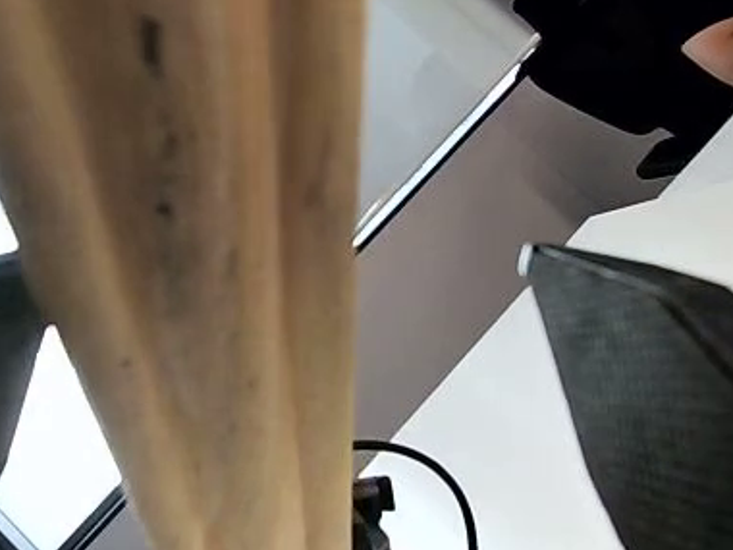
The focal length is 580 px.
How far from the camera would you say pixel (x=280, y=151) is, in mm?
63 mm
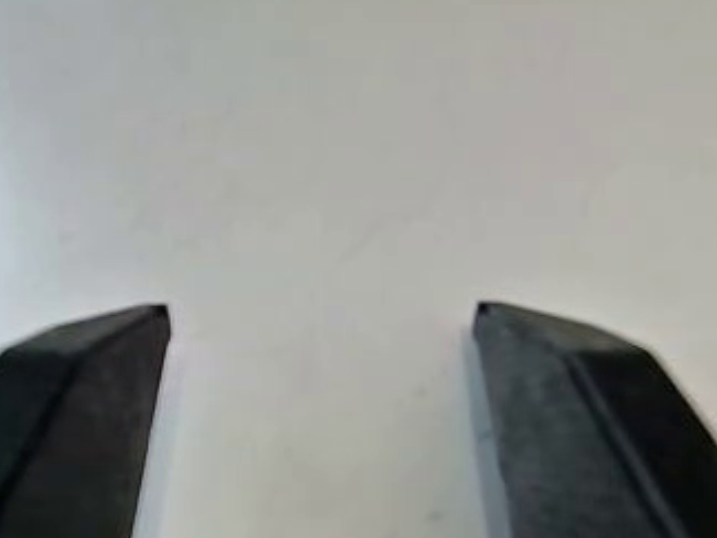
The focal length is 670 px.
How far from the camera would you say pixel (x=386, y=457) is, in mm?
96 mm
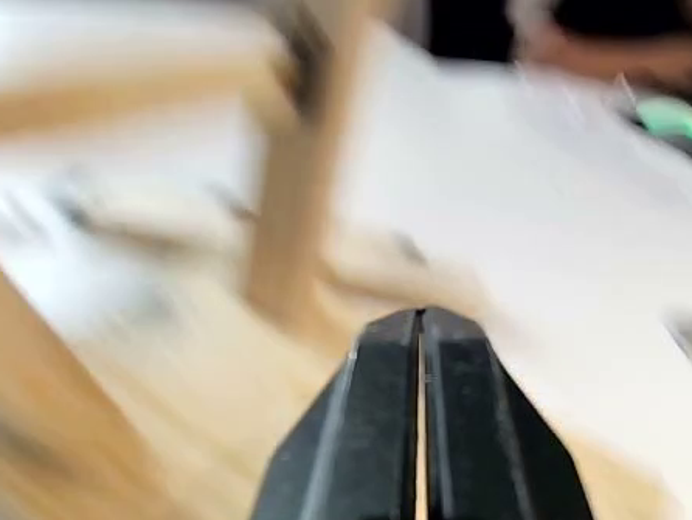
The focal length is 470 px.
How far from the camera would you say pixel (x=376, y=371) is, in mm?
68 mm
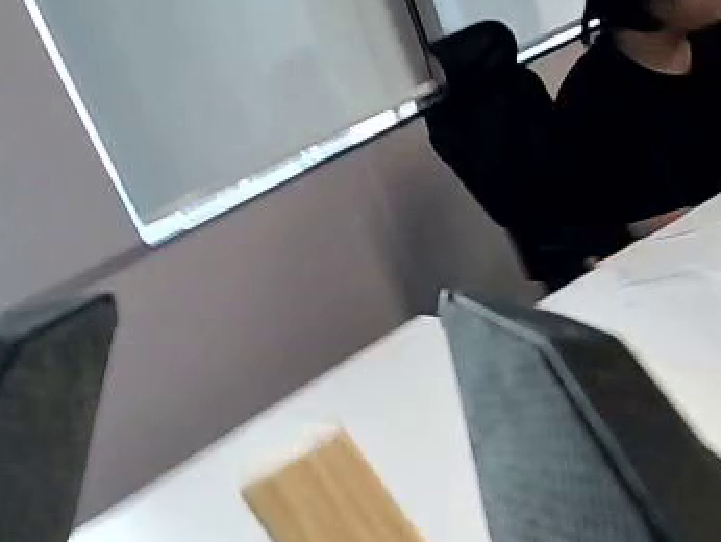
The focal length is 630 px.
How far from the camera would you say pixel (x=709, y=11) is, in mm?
1058 mm
